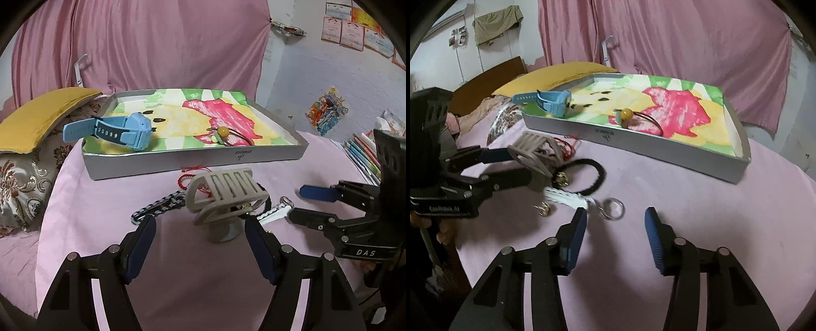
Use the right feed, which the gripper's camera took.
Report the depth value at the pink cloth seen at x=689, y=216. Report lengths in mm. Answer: about 124 millimeters
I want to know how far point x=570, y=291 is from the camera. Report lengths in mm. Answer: about 89 millimeters
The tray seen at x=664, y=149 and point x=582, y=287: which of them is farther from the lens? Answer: the tray seen at x=664, y=149
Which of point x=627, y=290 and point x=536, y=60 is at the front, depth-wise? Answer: point x=627, y=290
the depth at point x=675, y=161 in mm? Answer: about 159 millimeters
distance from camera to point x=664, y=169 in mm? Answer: about 162 millimeters
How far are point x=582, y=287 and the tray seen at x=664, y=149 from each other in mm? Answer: about 146 millimeters
